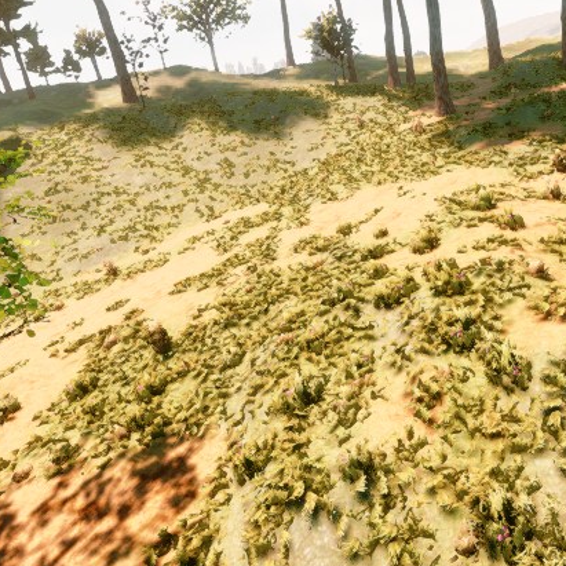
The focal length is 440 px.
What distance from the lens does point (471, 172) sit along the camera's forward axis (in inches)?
581

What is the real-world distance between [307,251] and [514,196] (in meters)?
6.47

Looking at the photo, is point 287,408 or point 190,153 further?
point 190,153

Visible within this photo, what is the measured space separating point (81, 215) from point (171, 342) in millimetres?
15473

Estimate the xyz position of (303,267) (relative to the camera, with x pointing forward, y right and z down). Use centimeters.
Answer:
(1305, 66, -51)

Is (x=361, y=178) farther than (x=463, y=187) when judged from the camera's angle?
Yes

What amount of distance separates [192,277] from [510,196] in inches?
422

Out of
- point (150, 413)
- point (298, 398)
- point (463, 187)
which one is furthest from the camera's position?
point (463, 187)

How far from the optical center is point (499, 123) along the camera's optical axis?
60.2 feet

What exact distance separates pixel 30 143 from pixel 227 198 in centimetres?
1617

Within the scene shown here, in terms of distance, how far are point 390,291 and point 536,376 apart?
3.66 m

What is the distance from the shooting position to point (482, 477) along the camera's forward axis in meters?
5.38

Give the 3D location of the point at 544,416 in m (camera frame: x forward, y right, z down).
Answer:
(5.44, 3.31, 1.66)

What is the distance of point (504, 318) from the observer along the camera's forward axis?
7.07m

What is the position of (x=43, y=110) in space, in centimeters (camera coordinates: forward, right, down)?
(3559, -1854, -1370)

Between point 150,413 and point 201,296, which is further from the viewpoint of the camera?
point 201,296

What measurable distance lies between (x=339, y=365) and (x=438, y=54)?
20.9 m

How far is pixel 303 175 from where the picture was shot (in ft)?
78.2

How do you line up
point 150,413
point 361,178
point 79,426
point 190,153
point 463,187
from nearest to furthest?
1. point 150,413
2. point 79,426
3. point 463,187
4. point 361,178
5. point 190,153

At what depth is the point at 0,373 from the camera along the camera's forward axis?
1446 centimetres

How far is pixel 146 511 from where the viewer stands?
808cm

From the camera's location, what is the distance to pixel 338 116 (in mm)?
27883

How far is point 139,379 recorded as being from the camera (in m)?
11.4
